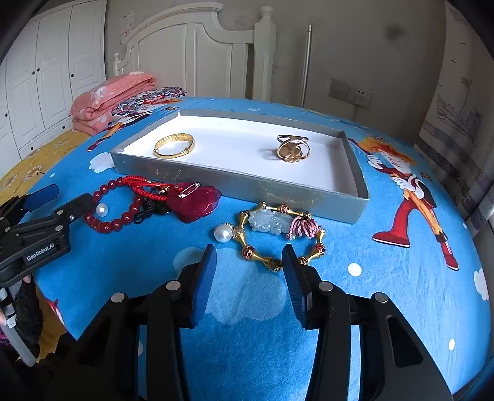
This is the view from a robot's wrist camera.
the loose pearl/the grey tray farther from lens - the grey tray
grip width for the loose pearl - 15 mm
